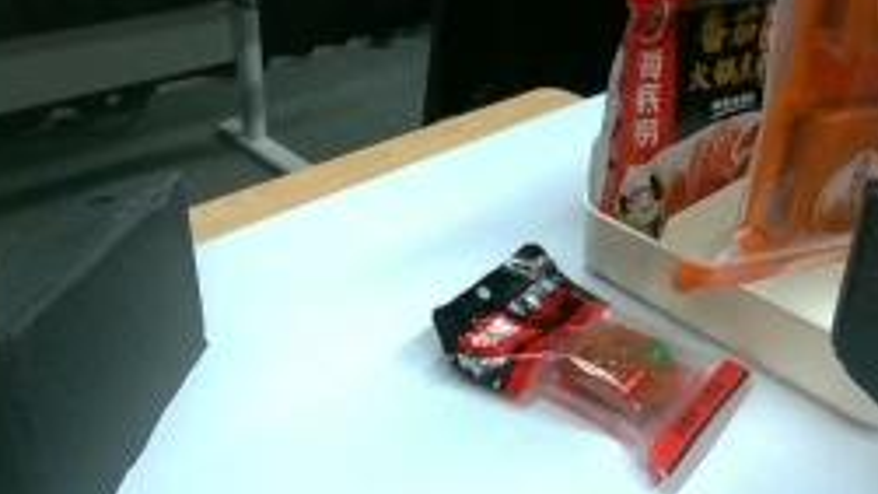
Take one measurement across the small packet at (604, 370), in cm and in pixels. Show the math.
True size ≈ 15.2 cm
Edge pixels: (470, 292), (705, 430)
Apparent size = √((705 − 470)² + (430 − 292)²) = 273 px
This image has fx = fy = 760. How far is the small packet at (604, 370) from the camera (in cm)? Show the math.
Distance from the camera = focal length × true size / apparent size = 760 × 15.2 / 273 = 42.3 cm
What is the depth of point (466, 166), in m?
0.631
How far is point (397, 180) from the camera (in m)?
0.597
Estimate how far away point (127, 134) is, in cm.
210.5
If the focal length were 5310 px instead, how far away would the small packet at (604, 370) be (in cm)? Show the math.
Distance from the camera = focal length × true size / apparent size = 5310 × 15.2 / 273 = 295.6 cm
